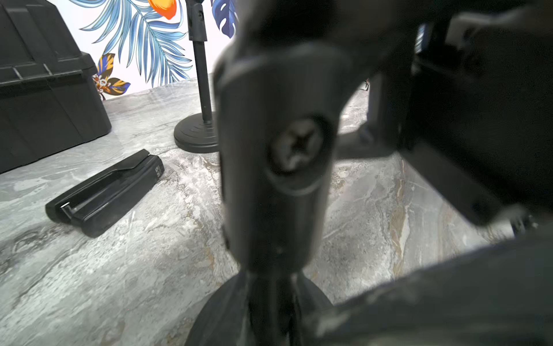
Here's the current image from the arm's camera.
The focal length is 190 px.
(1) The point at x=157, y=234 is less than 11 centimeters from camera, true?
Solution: no
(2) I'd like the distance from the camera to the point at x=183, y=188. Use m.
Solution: Depth: 0.239 meters.
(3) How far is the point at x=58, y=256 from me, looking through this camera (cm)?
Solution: Maybe 17.0 centimeters.
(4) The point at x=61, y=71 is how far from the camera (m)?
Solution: The camera is 0.249 meters from the point at x=61, y=71.
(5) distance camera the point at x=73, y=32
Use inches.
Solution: I'd estimate 15.4 inches.
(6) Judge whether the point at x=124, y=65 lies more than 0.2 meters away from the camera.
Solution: yes
